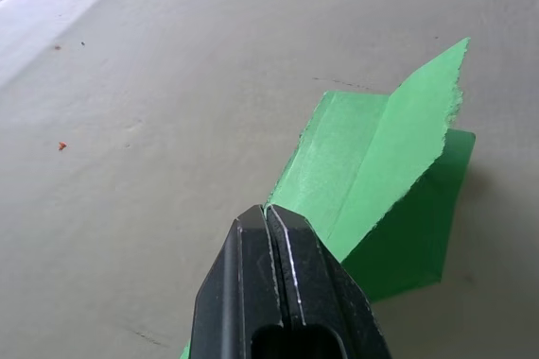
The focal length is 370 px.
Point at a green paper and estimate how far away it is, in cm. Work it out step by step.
Pixel: (367, 145)
Edge pixels: (300, 140), (462, 179)
Size in pixels = √((462 - 300)² + (179 - 140)²) = 167 px
Actual size ≈ 7.3 cm
Depth = focal length × actual size / size in pixels = 370 × 7.3 / 167 = 16.2 cm
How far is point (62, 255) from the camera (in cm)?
13.8
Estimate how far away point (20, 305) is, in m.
0.127
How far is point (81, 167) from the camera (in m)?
0.160
